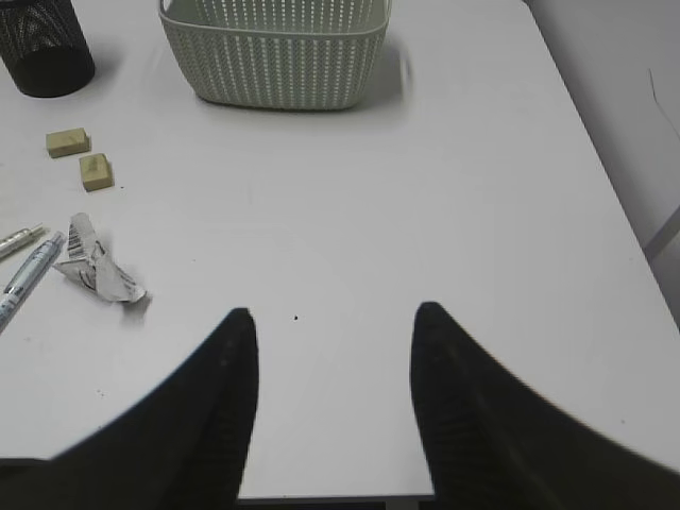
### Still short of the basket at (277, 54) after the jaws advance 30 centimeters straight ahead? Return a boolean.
true

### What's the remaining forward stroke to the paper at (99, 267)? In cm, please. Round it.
24 centimeters

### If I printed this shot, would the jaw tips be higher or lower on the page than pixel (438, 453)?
higher

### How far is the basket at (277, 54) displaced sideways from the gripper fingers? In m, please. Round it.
0.04 meters to the left

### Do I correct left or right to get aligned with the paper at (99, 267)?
left

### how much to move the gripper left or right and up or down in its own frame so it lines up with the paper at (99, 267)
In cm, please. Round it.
17 centimeters to the left, 10 centimeters down

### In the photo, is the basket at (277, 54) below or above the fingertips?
above

